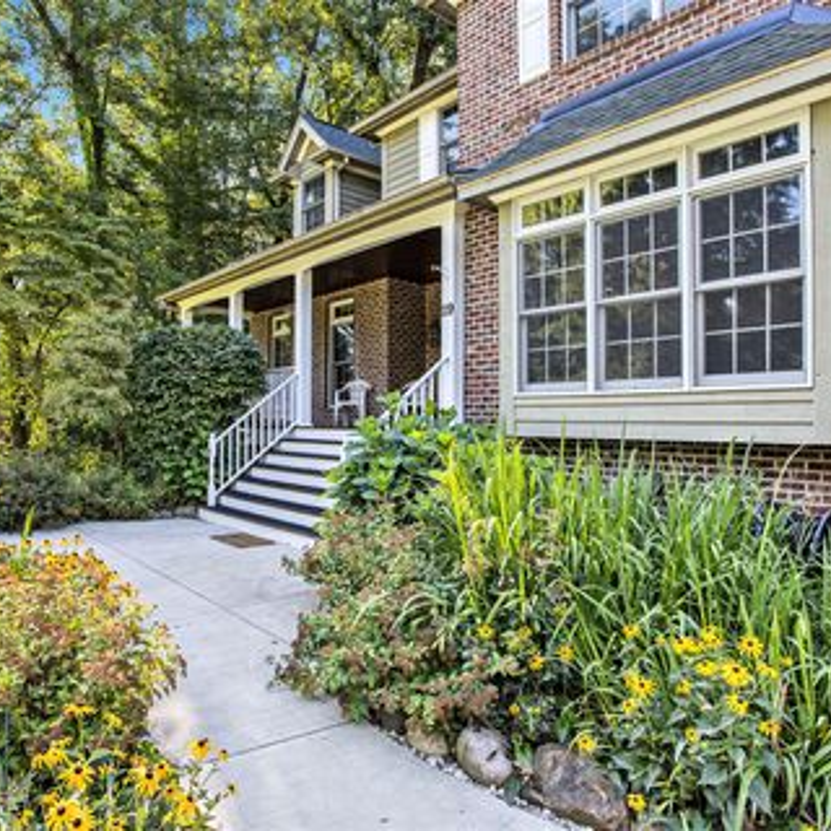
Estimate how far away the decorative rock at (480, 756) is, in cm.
312.3
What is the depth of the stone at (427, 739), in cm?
334.6
